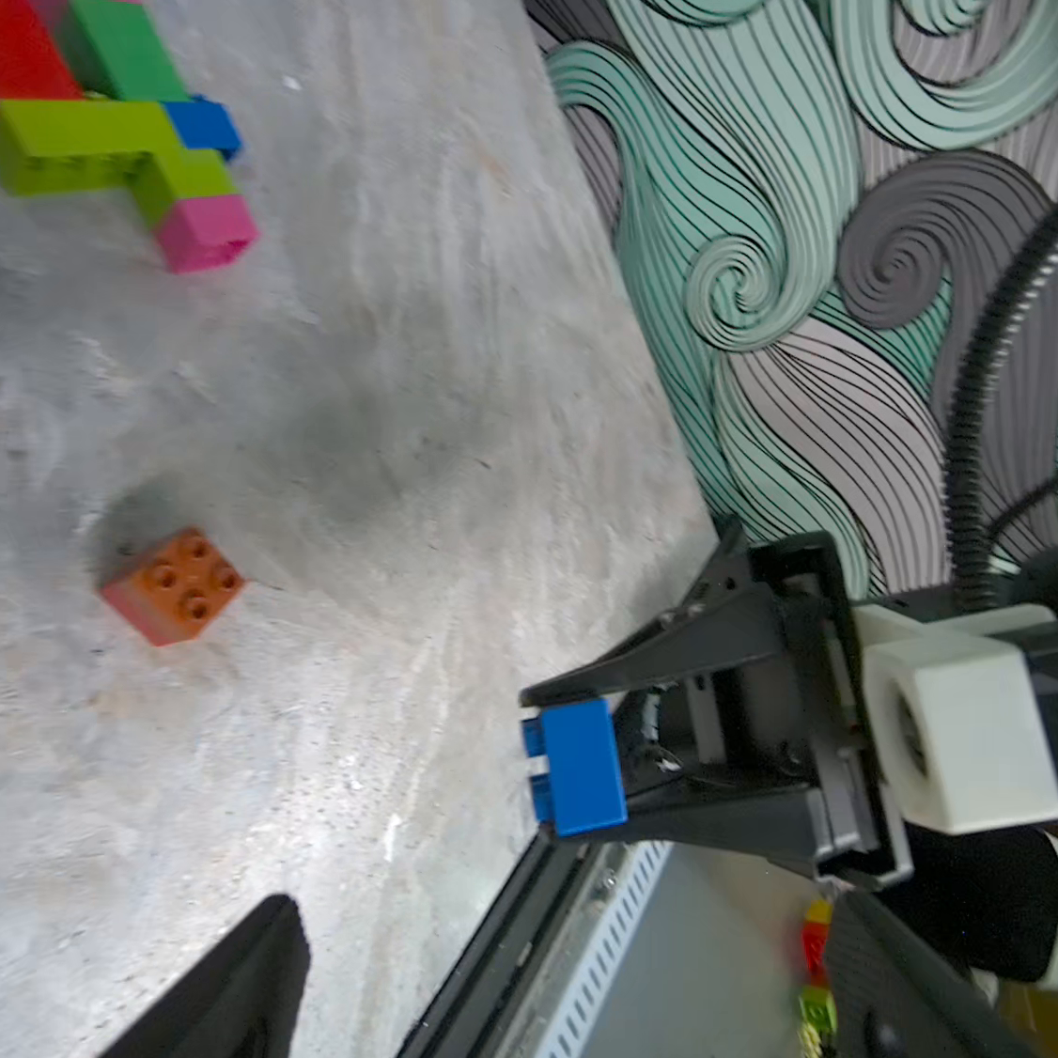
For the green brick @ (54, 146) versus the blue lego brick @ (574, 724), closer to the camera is the blue lego brick.
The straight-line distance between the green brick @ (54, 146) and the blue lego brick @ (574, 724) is 11.4 inches.
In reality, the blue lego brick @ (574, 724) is 0.8 inches wide.
